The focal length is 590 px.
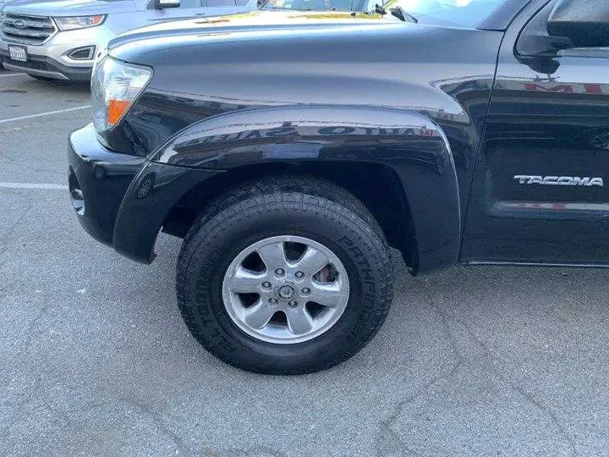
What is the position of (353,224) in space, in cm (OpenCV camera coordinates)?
(19, -1, 224)

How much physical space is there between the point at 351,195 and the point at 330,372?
2.49ft

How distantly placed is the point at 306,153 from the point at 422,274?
29.8 inches

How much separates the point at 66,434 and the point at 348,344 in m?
1.12

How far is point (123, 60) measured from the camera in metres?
2.32

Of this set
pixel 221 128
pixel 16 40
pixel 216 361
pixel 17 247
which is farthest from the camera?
pixel 16 40

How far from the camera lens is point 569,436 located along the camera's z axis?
2189 millimetres

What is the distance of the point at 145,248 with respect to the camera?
2.36 metres

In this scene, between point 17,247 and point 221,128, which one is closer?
point 221,128

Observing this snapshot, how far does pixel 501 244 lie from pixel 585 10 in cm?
92

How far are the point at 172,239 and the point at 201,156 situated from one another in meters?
1.58

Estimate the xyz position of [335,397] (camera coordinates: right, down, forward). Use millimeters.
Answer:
(124, 678, 2375)

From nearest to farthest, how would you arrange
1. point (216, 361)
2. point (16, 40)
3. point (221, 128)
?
point (221, 128), point (216, 361), point (16, 40)

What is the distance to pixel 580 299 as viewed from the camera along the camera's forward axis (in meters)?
3.08

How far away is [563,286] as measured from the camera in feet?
10.5

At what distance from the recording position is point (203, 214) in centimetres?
230

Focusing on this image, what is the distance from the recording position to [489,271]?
3.33 meters

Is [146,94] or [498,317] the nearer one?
[146,94]

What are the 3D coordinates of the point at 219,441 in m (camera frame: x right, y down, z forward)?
(-0.31, 0.77, 2.15)

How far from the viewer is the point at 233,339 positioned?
241 cm

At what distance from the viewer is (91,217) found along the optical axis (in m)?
2.41

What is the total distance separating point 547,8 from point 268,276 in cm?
146

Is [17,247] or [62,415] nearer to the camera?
[62,415]
